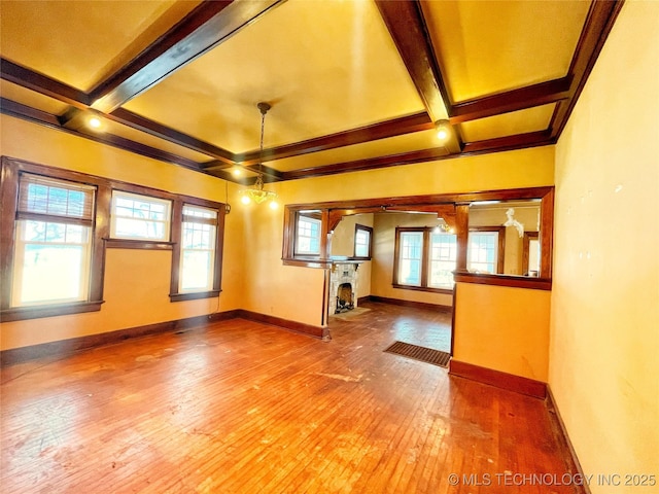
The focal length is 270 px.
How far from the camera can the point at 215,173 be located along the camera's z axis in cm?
505

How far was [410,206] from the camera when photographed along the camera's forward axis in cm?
388

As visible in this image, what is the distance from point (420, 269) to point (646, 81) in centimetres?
673

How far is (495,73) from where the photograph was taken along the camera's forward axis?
2.13 m

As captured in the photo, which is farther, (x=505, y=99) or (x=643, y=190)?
(x=505, y=99)

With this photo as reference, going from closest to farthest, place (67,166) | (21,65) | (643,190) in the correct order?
(643,190), (21,65), (67,166)

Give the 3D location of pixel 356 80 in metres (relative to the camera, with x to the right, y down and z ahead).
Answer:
(0.23, -1.42, 2.32)

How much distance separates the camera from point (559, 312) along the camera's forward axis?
254cm

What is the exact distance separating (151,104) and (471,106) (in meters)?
3.25

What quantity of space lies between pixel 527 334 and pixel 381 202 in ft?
7.95

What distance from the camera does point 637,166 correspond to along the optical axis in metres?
1.21

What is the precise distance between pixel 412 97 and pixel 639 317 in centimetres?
225

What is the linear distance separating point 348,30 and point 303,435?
117 inches

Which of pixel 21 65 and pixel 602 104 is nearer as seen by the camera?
pixel 602 104

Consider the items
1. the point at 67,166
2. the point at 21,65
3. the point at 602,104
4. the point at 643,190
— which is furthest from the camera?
the point at 67,166

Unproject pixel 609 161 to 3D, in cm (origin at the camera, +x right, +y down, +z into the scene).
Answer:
(156, -48, 152)

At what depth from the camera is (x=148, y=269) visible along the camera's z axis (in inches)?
167

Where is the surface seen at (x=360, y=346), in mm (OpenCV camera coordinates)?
(492, 1556, 4258)

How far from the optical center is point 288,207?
5.04m

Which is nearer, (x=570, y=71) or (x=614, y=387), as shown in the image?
(x=614, y=387)

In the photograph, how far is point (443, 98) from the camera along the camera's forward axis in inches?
91.7

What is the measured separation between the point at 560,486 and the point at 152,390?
338 centimetres

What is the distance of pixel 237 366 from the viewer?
3.32m
